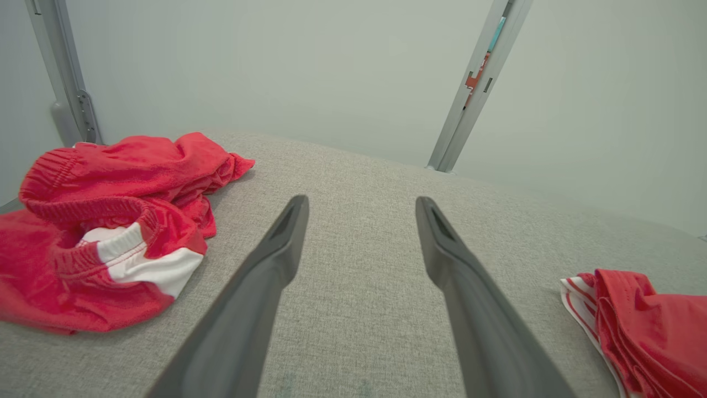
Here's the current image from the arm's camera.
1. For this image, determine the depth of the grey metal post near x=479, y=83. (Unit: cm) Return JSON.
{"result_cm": 64.3}
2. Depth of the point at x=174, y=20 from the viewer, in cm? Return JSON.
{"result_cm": 60.2}
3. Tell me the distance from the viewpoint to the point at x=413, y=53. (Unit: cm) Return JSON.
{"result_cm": 61.5}
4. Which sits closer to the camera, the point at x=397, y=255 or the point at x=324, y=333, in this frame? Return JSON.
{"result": "point at x=324, y=333"}
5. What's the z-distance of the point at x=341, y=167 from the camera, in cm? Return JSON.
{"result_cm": 37.9}
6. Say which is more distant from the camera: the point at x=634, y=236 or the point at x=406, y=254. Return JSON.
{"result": "point at x=634, y=236"}
